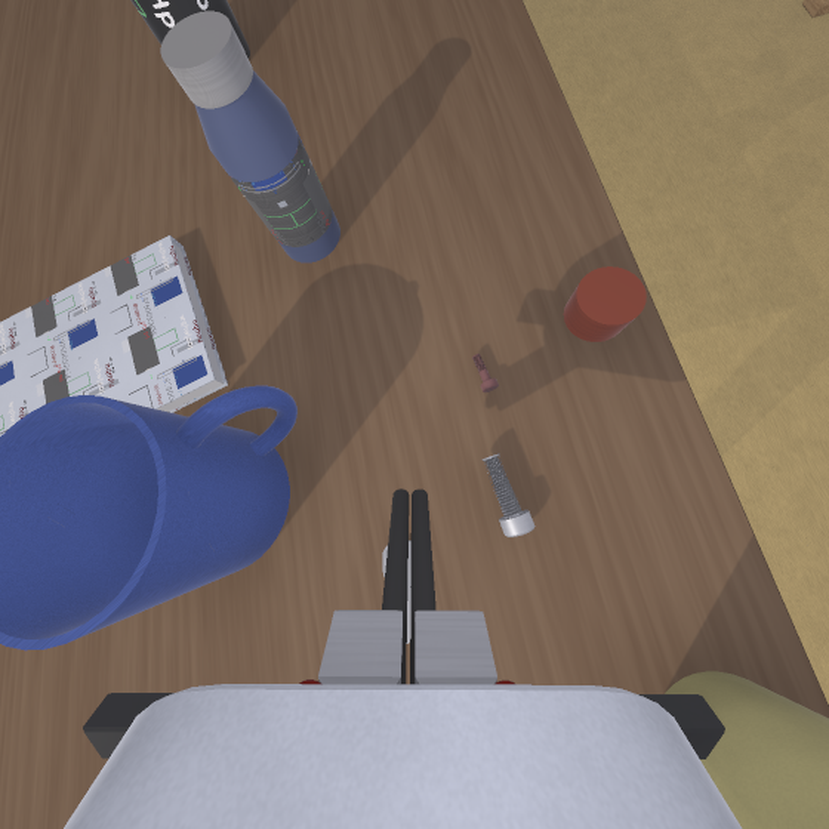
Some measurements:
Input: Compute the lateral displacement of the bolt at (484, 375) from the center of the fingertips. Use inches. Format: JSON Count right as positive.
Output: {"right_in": 1.6}
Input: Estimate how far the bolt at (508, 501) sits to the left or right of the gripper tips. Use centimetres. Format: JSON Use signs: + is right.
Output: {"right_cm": 4.9}
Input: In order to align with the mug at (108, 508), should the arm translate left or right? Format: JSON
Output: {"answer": "left"}
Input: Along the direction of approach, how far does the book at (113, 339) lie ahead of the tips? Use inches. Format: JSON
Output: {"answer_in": 4.1}
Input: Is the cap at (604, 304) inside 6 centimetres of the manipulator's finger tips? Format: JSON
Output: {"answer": false}
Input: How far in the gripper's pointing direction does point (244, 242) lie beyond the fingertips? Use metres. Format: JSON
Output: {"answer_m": 0.149}
